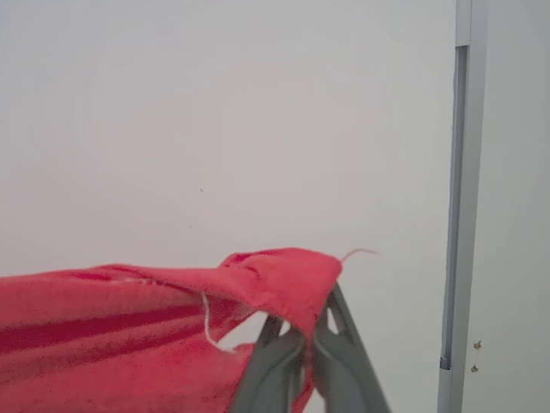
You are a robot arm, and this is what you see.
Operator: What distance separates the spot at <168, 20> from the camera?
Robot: 37.0 cm
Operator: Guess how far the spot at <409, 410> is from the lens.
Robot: 39.4 cm
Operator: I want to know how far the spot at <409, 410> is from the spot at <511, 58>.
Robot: 41.5 cm
